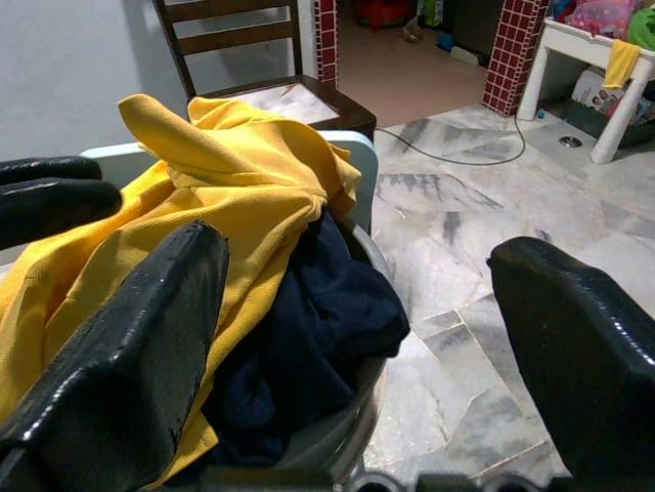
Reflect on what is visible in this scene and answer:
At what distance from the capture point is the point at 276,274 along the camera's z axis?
0.263 m

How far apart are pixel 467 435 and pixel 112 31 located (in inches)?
49.80

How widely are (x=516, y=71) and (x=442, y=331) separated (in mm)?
1171

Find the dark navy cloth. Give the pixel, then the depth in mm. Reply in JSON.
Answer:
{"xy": [306, 327], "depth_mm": 252}

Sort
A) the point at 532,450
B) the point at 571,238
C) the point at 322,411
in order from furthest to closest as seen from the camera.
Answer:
the point at 571,238 > the point at 532,450 > the point at 322,411

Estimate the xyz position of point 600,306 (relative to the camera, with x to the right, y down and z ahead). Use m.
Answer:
(0.044, 0.010, 0.067)

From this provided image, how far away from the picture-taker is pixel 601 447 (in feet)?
0.215

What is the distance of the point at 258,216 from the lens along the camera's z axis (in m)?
0.254

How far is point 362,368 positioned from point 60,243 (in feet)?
0.652

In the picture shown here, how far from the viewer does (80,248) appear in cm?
22.7

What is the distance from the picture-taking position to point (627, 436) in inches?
2.41

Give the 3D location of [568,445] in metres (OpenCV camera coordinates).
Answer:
(0.043, 0.036, 0.073)

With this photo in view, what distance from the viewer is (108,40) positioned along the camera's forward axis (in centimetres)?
105.4

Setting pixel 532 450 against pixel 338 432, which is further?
pixel 532 450

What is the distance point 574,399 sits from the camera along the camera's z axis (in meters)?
0.071

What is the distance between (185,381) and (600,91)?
181.8cm

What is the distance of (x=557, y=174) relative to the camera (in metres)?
1.423

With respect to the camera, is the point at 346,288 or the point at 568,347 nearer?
the point at 568,347
